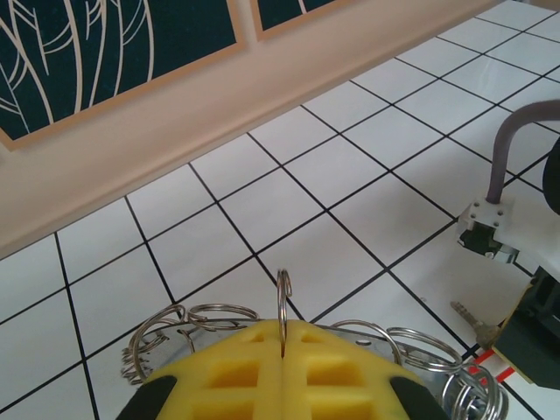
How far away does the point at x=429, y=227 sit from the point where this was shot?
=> 14.7 in
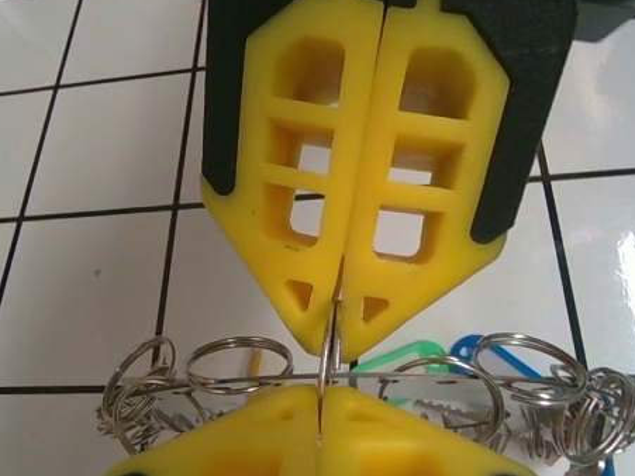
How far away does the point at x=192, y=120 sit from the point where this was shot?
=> 13.3 in
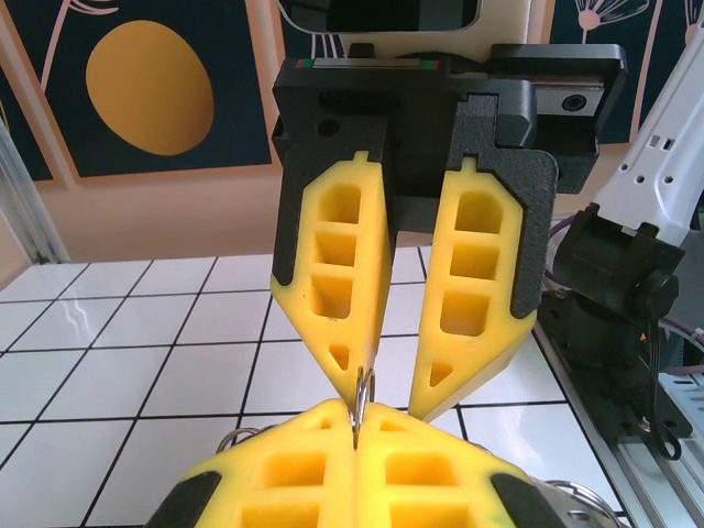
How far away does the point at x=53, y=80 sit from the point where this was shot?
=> 23.9 in
